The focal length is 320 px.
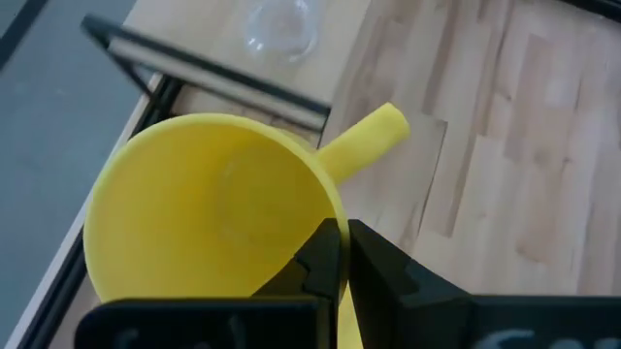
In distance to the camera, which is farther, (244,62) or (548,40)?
(548,40)

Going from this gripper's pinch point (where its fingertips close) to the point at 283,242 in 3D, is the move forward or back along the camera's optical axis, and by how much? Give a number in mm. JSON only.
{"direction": "forward", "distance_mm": 48}

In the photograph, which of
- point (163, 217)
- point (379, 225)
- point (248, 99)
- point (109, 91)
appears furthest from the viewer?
point (109, 91)

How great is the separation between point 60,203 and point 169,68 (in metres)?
1.313

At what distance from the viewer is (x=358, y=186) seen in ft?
1.363

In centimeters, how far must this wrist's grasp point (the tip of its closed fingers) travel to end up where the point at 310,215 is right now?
4.1

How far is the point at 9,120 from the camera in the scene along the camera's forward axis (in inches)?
49.80

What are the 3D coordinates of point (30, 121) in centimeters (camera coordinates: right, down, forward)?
(-115.7, -23.0, 127.1)

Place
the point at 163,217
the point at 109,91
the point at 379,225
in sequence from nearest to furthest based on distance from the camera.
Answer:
the point at 163,217
the point at 379,225
the point at 109,91

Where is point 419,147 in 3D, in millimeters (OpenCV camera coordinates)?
(147, -41, 432)

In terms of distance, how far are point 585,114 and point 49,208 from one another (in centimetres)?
162.9

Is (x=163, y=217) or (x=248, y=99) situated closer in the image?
(x=163, y=217)

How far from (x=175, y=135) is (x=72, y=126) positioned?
59.76 inches

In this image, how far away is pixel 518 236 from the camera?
0.419 meters

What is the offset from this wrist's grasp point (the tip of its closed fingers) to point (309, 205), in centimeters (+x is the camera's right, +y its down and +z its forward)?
(-1.2, -0.6, 3.7)

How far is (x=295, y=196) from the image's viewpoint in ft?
0.485

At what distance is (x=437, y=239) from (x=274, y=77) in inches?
11.50

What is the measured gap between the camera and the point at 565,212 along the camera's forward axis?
1.414 feet

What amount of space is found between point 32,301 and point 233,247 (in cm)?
35.6

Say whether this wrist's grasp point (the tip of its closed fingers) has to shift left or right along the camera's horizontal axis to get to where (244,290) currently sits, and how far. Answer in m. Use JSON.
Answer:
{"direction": "left", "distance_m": 0.042}

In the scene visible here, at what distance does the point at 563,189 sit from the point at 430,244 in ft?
0.703

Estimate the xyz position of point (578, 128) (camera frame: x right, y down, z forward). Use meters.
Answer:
(0.393, -0.073, 0.460)

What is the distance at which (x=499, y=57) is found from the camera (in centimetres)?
47.3

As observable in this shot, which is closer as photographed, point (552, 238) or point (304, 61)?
point (304, 61)

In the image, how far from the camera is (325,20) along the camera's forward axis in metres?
0.292

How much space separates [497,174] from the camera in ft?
1.423

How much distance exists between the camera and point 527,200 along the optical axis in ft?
1.410
